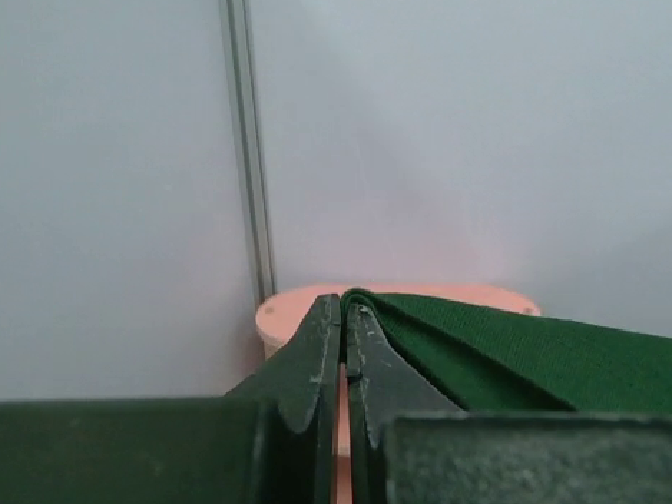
camera to the spot at (217,95) distance pls
A) 385 millimeters
B) 749 millimeters
C) 1456 millimeters
-> B
Work out how far the spot at (644,251) is from the camera's viewpoint.
A) 783 millimeters
B) 1594 millimeters
C) 3245 millimeters
D) 385 millimeters
-> A
How far would I have to move to get from the spot at (0,112) to the spot at (644,251) in a straight line?
A) 788 millimeters
B) 1446 millimeters
-> A
camera-to-spot at (553,62) minus camera-to-spot at (0,112)?
A) 313 millimeters
B) 162 millimeters
-> A
Is the spot at (434,427) set back farther from the camera than the spot at (668,297)?
A) No
B) Yes
-> A
